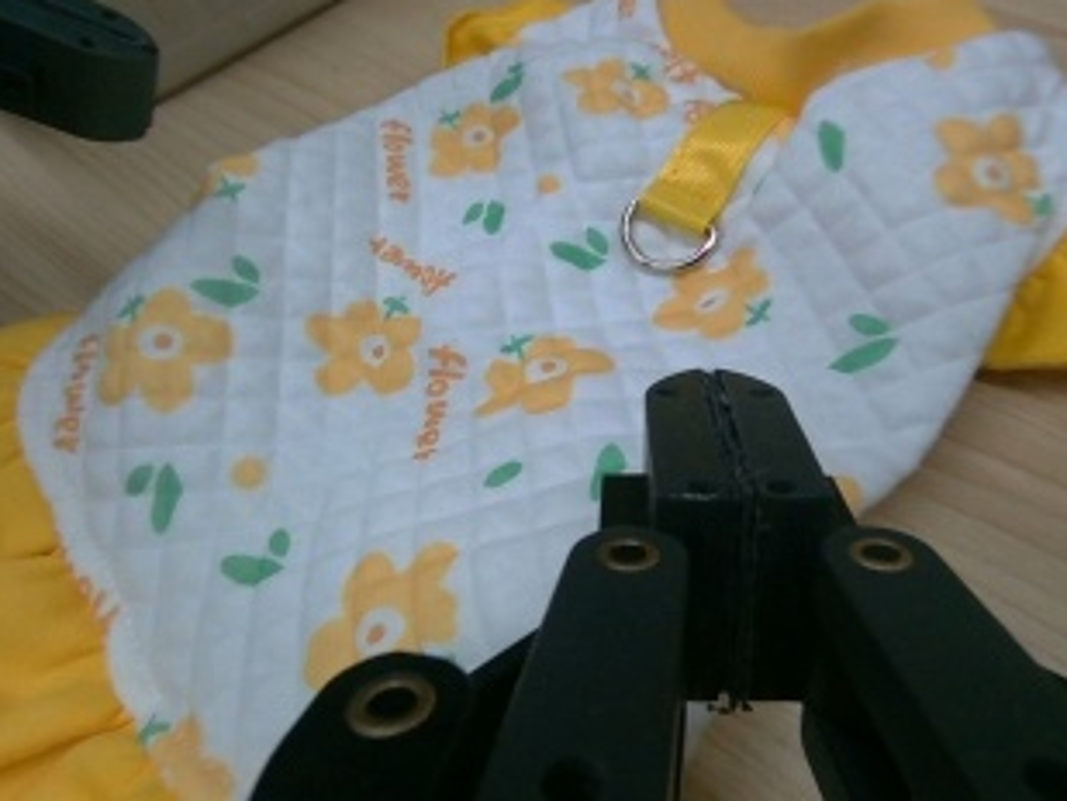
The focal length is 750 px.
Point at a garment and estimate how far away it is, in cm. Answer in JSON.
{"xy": [333, 398], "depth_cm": 17.4}
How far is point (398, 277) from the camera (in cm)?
18.9
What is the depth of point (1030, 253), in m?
0.158
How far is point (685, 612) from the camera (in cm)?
6.5
